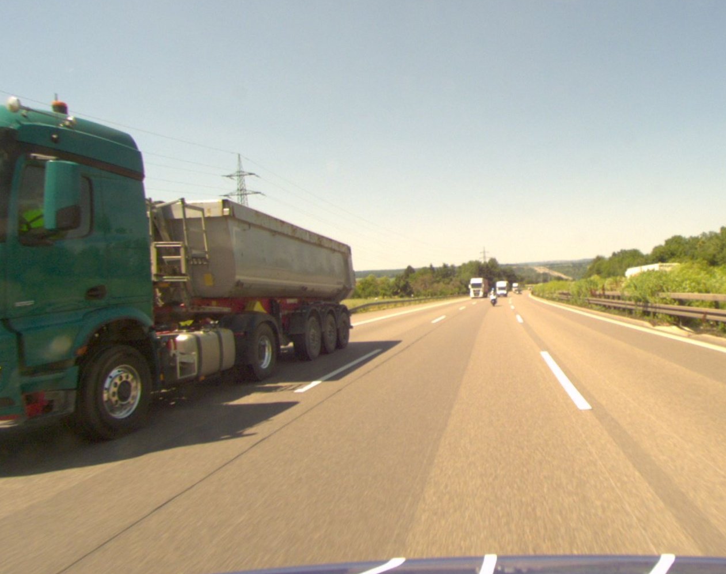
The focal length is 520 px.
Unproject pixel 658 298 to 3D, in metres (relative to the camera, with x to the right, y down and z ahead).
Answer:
(10.69, 0.42, 17.00)

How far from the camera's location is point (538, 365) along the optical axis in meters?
10.4

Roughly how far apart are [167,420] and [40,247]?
291cm

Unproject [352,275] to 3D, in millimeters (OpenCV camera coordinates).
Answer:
(-127, -327, 16437)

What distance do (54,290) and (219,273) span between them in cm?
368

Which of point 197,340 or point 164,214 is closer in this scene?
point 197,340

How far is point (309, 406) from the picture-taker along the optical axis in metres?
8.23

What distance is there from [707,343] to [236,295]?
36.4ft

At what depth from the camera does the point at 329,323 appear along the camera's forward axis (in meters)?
14.2

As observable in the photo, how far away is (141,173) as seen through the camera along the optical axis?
751cm

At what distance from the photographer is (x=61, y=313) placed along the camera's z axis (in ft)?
20.4

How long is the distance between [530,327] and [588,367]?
10.8 m

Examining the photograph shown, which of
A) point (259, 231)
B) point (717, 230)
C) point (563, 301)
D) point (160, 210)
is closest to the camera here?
point (160, 210)

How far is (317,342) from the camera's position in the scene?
43.8 ft

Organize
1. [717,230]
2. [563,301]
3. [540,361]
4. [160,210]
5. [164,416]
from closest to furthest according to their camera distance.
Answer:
[164,416]
[160,210]
[540,361]
[563,301]
[717,230]

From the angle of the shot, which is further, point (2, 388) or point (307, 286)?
point (307, 286)

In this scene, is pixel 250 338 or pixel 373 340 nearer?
pixel 250 338

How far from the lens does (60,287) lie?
6.24m

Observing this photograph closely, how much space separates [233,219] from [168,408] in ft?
10.3

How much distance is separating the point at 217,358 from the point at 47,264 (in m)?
3.22

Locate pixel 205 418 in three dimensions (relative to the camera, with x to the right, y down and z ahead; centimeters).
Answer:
(-203, 183, 802)

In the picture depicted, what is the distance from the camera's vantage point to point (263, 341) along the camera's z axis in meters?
10.3

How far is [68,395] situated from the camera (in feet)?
20.2
